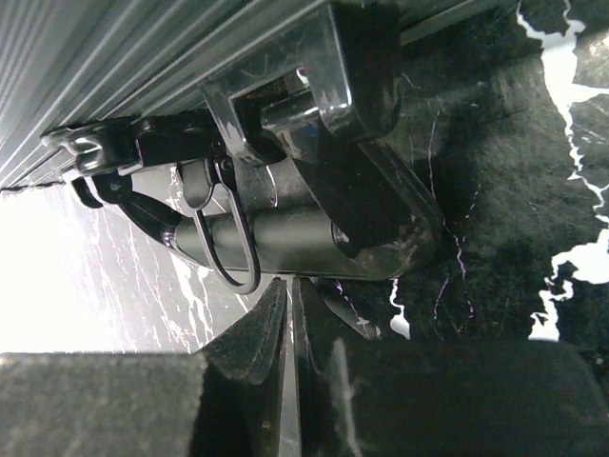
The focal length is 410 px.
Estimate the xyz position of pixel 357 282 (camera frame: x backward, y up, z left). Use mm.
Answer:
(-136, -18, -17)

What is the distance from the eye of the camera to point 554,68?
8.2cm

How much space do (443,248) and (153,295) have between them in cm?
21.6

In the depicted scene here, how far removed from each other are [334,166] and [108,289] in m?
0.32

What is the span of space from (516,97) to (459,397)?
0.08m

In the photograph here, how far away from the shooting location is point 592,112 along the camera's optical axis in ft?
0.26

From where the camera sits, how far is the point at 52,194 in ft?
1.30

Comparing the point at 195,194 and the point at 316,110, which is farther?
the point at 195,194

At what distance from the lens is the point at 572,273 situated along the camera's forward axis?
0.09m

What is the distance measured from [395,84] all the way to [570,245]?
0.172 ft

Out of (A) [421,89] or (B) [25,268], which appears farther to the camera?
(B) [25,268]

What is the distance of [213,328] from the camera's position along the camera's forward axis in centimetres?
22.0

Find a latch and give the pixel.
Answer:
(301, 86)

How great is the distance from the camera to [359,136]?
2.77 inches

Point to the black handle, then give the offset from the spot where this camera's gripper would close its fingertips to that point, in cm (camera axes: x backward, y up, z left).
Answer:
(366, 218), offset (5.2, 2.3, -2.0)

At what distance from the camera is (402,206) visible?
9.7 cm

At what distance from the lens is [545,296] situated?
0.10 metres

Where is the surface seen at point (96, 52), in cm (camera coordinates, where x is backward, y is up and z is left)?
(-7.0, 3.0, 3.6)
